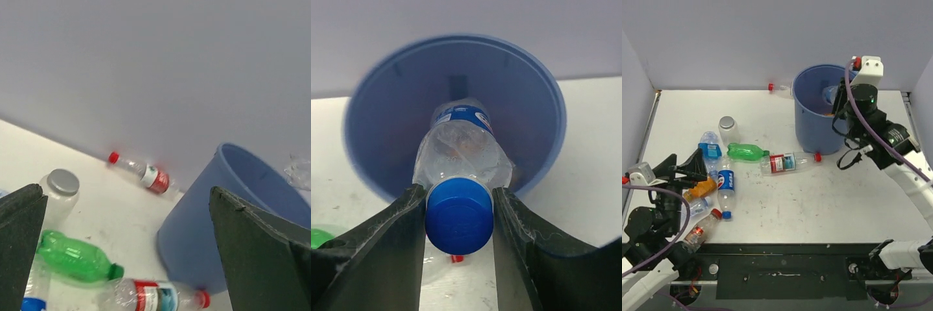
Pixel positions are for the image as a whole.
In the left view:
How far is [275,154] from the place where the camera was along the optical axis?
89.3 cm

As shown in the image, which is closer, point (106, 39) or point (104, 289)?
point (104, 289)

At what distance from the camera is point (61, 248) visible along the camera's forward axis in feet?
1.445

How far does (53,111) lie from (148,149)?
0.281 meters

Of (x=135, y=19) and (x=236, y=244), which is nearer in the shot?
(x=236, y=244)

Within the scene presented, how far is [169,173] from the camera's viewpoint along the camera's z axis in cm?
87.0

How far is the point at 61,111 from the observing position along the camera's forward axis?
27.33 inches

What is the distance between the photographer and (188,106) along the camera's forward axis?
74.9cm

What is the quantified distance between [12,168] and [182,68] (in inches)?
17.78

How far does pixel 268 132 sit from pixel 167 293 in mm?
563

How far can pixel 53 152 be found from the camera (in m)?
0.695

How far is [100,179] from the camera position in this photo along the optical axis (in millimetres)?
721

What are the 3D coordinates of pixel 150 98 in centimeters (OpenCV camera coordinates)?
(-1.5, -14.6, 71.7)

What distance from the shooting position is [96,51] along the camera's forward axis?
627 millimetres

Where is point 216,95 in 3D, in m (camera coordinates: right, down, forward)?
(0.156, -0.156, 0.744)

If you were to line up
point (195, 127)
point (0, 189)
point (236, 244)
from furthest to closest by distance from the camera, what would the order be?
1. point (195, 127)
2. point (0, 189)
3. point (236, 244)

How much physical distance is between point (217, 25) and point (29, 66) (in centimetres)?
43.6
